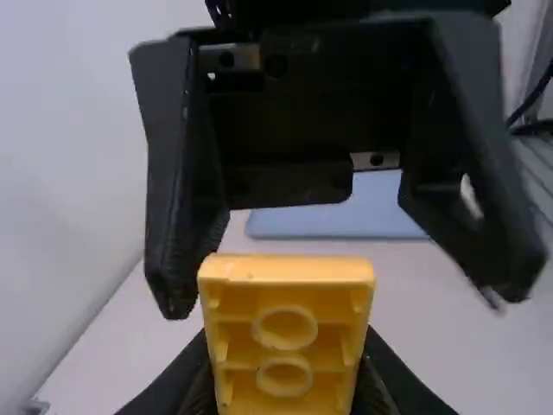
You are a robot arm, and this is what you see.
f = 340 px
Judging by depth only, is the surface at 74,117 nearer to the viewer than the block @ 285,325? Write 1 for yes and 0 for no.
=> 0
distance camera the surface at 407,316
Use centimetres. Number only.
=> 43
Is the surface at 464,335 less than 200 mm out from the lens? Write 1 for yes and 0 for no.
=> 0
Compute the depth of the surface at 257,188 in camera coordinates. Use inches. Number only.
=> 5
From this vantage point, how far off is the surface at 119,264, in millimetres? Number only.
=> 580
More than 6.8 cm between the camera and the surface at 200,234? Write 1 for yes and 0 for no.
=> 1
